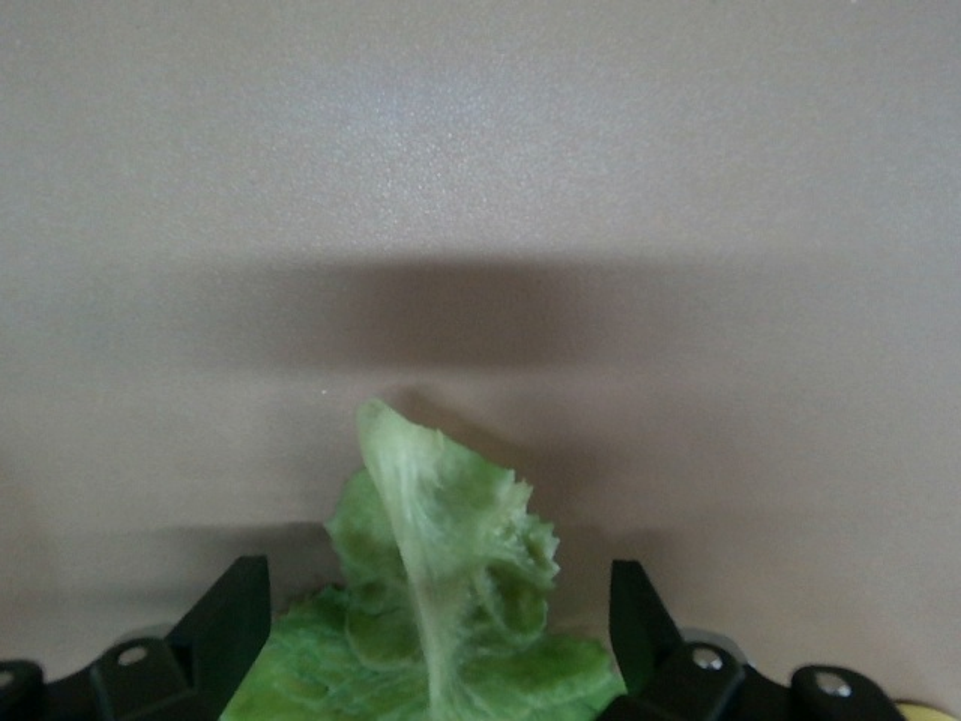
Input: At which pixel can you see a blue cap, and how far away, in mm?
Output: I can't see the blue cap here.
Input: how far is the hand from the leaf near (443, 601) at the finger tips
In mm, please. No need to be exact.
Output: 17 millimeters.
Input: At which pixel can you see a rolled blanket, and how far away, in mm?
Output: I can't spot any rolled blanket.
